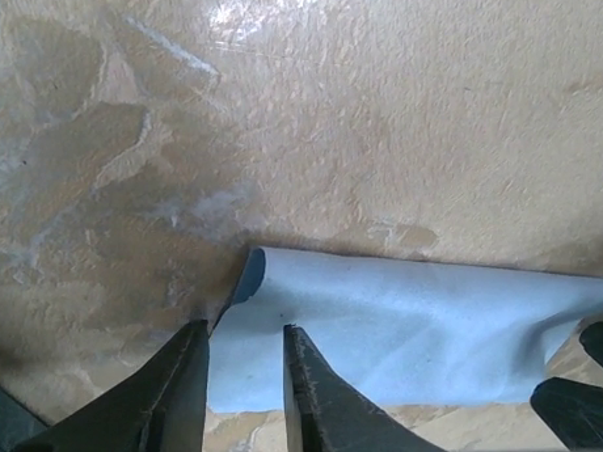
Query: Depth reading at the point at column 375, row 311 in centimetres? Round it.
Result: The point at column 375, row 311 is at a depth of 15 cm.
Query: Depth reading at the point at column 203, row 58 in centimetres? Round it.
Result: The point at column 203, row 58 is at a depth of 11 cm.
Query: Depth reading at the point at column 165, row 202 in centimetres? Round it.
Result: The point at column 165, row 202 is at a depth of 12 cm.
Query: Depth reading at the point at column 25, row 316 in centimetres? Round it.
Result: The point at column 25, row 316 is at a depth of 13 cm.
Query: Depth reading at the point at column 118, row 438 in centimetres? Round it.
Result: The point at column 118, row 438 is at a depth of 7 cm.
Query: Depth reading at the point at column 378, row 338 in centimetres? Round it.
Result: The point at column 378, row 338 is at a depth of 16 cm.
